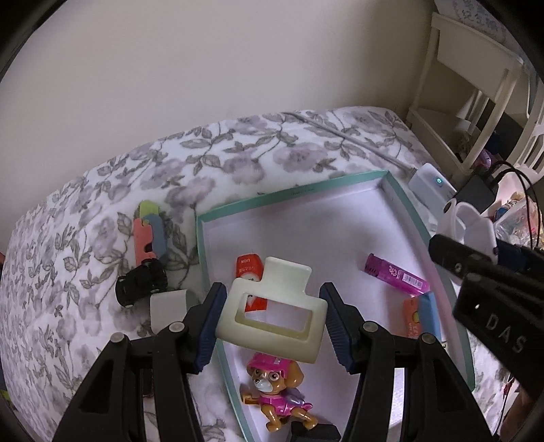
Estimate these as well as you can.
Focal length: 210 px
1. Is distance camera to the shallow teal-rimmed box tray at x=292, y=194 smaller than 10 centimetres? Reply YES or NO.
NO.
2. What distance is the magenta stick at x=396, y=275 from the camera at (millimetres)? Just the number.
177
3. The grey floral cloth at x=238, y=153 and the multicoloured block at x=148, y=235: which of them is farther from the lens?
grey floral cloth
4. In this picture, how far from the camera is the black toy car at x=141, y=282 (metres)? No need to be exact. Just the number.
0.18
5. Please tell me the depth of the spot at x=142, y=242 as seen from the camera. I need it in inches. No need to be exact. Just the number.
8
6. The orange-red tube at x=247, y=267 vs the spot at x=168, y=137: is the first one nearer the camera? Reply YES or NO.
YES.
